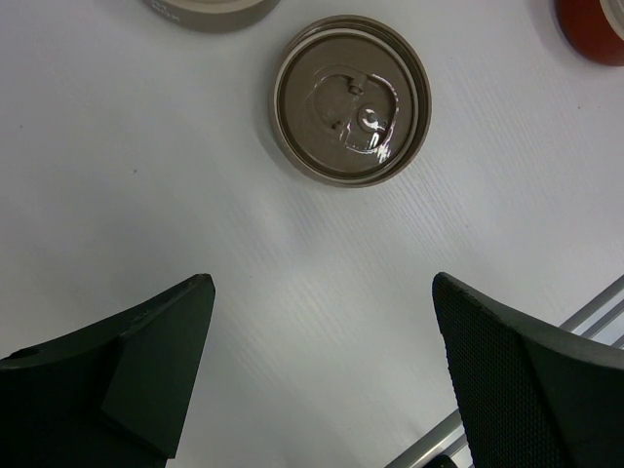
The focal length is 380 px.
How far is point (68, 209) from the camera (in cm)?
24.2
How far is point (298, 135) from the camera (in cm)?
26.4
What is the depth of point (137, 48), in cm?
24.3
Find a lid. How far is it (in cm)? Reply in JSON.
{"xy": [352, 99], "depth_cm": 27.3}
